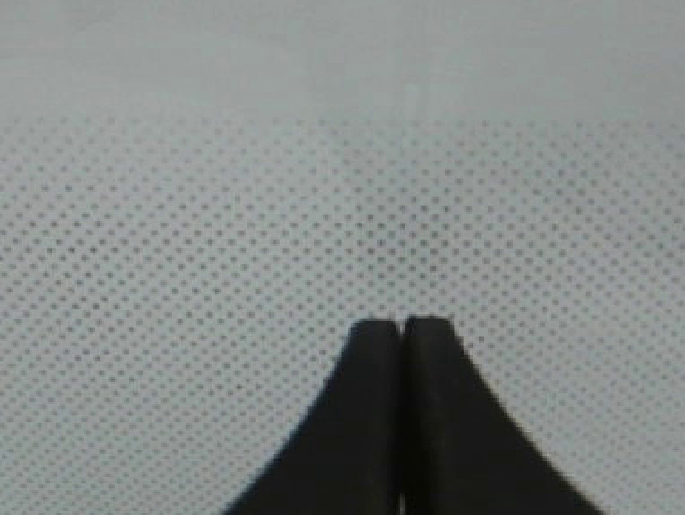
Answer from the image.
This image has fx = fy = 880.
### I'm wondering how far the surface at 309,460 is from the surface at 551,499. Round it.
1 in.

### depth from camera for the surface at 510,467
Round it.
3 in.

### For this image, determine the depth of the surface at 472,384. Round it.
4 in.

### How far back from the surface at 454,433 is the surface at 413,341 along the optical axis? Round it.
1 in.

